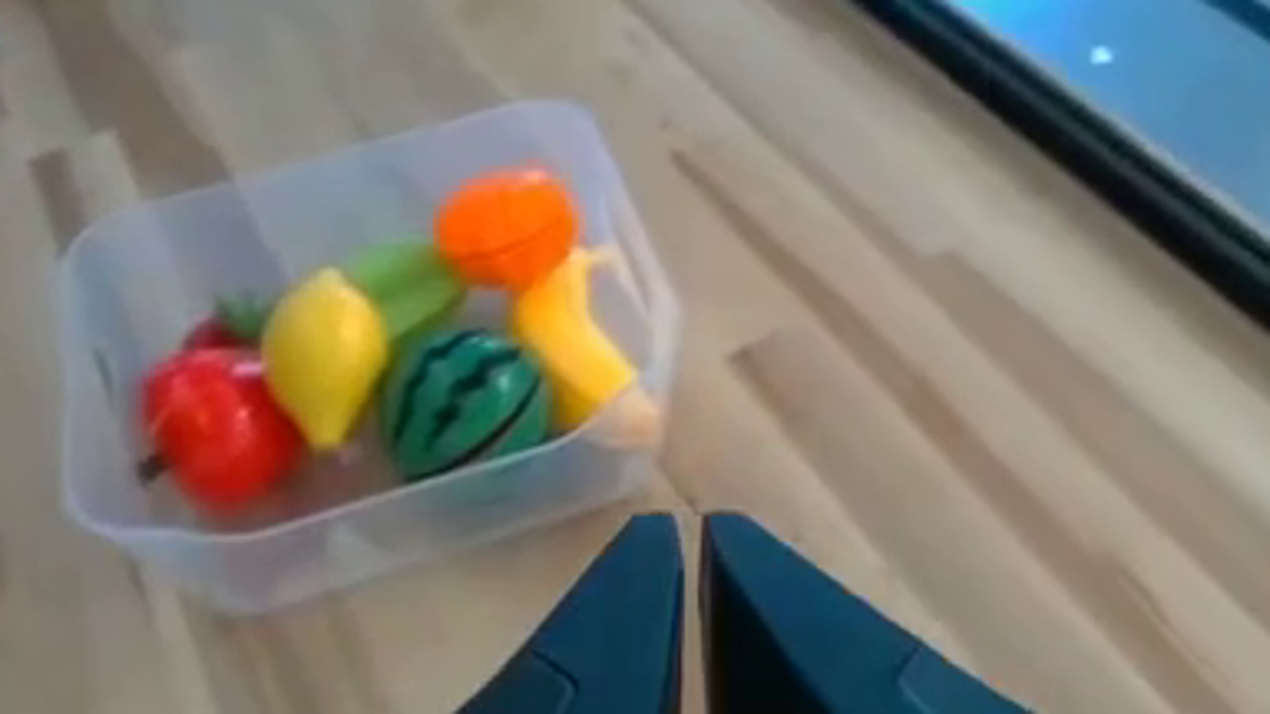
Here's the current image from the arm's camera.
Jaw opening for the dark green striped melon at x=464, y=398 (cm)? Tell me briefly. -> About 5.7 cm.
